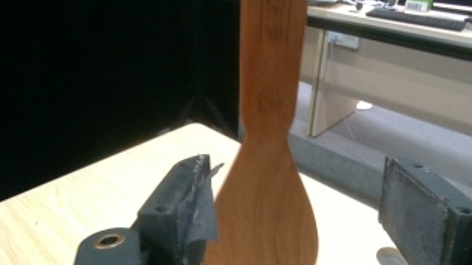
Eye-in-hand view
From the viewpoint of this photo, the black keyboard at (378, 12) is 69.9 inches away.
